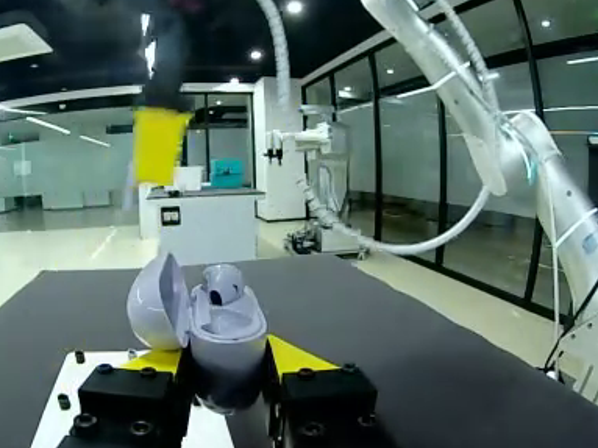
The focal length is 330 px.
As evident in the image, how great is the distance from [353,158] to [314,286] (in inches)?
143.19

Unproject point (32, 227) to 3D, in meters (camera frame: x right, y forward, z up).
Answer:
(-4.084, 3.864, -0.075)

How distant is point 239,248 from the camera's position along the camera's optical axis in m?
2.562

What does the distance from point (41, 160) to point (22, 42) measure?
2.317 metres

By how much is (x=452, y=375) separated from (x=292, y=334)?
0.658 feet

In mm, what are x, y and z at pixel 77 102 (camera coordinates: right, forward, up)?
(-3444, 4095, 1970)

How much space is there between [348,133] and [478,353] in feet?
11.003

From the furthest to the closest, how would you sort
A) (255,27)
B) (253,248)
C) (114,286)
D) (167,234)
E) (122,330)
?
1. (255,27)
2. (253,248)
3. (167,234)
4. (114,286)
5. (122,330)

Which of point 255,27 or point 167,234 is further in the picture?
point 255,27

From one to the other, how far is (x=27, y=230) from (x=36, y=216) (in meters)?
0.285

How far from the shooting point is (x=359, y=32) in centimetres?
355.8

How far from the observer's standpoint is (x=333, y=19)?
3.298 m

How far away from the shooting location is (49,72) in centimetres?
332.9

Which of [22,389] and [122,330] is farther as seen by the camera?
[122,330]

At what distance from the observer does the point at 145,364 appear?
8.4cm

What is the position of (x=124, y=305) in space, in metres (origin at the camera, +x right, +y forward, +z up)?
(-0.268, 0.450, -0.130)

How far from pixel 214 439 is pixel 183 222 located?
7.614 ft

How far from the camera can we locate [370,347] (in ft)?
1.196

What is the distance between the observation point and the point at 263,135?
15.160 ft

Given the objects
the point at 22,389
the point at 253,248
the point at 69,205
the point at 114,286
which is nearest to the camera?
the point at 22,389

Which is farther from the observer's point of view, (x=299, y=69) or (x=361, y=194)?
(x=299, y=69)

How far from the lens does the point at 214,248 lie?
248.4cm

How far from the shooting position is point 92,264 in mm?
2582
